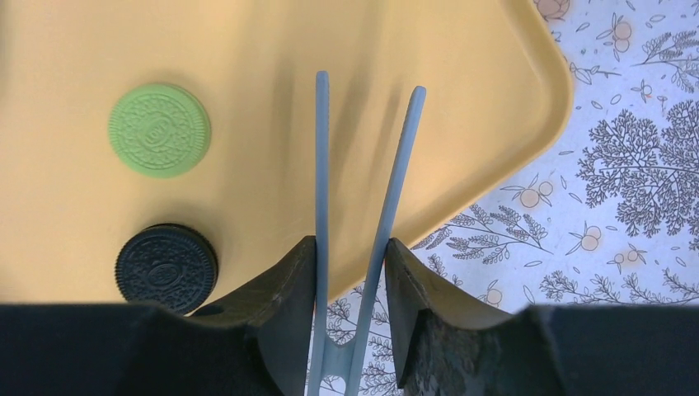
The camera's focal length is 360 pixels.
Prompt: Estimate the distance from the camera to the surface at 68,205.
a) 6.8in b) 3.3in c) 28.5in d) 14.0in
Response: a

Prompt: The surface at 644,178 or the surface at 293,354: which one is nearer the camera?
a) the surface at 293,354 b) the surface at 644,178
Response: a

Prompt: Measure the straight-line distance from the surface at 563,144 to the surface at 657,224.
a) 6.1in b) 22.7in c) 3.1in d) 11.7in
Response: c

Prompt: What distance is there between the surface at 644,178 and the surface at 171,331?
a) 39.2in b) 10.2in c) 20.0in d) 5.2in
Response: b

